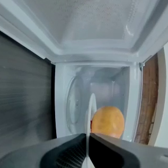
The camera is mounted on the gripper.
Of the surface at column 100, row 103 and the surface at column 106, row 125, the shallower in depth is the surface at column 106, row 125.
Along the camera's viewing axis, the surface at column 113, row 61 is 0.192 m out.
Seen from the camera, of the surface at column 54, row 97 and the food at column 107, row 122 the further one is the surface at column 54, row 97.
